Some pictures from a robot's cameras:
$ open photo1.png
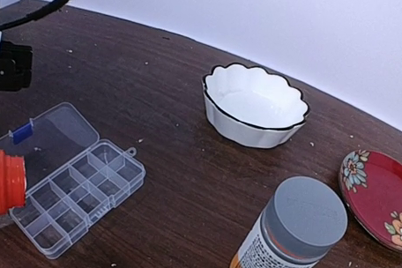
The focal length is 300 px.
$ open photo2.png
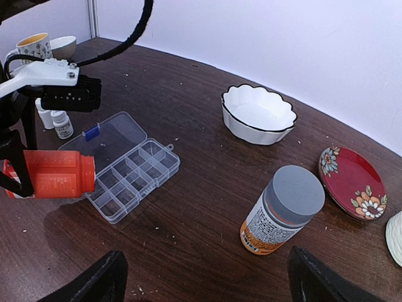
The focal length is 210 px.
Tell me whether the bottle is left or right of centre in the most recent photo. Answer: left
